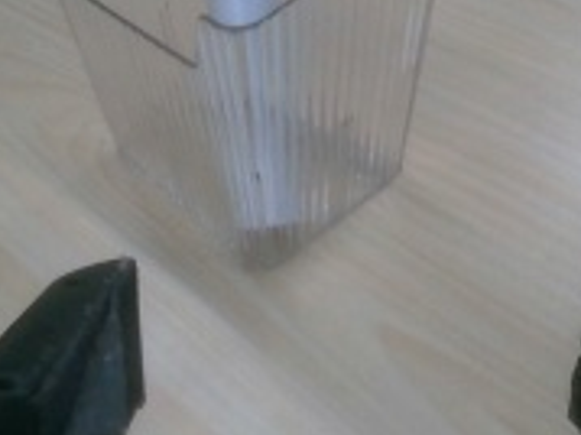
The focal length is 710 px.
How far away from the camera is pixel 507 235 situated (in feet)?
0.886

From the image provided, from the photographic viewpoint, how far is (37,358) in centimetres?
7.1

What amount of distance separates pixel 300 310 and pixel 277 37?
0.103 meters

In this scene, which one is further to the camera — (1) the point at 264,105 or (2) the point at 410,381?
(2) the point at 410,381

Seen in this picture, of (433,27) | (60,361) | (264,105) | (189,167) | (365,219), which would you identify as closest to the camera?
(60,361)

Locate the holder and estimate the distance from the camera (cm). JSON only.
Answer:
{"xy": [261, 76], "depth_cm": 19.1}

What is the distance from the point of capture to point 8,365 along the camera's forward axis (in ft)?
0.230

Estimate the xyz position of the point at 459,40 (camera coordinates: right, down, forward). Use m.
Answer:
(0.083, -0.087, 0.353)

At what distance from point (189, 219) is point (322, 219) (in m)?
0.053

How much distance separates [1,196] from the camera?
29.1 centimetres

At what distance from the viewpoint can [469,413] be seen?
22.2 centimetres

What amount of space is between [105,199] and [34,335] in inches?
8.57

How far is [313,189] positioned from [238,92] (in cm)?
6.2

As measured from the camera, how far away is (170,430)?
0.221m

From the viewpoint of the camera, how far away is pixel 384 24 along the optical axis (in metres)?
0.219

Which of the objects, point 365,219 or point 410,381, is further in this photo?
point 365,219

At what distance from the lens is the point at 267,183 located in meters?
0.226

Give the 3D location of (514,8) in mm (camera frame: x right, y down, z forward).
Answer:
(116, -108, 370)
